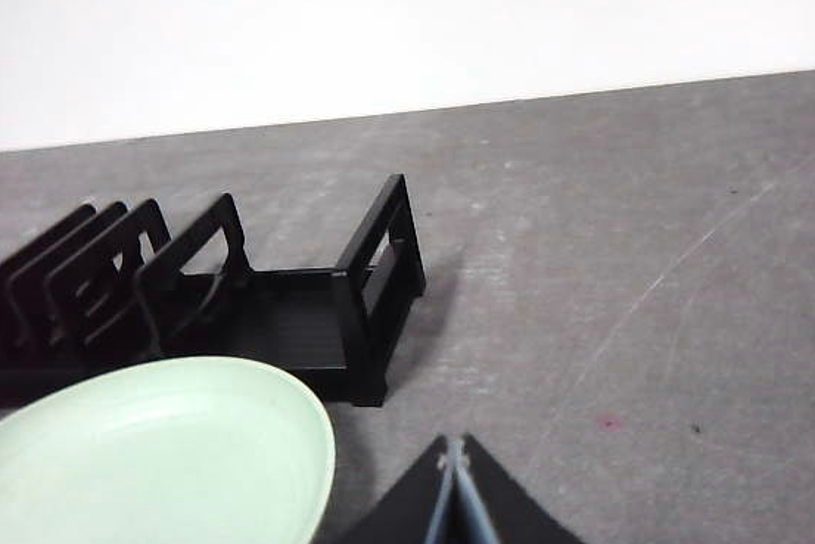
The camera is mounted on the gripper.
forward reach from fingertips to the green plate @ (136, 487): 6.0 inches
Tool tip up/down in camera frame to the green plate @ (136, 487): down
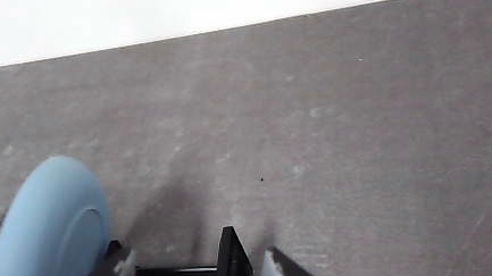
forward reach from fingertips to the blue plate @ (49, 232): 7.6 inches
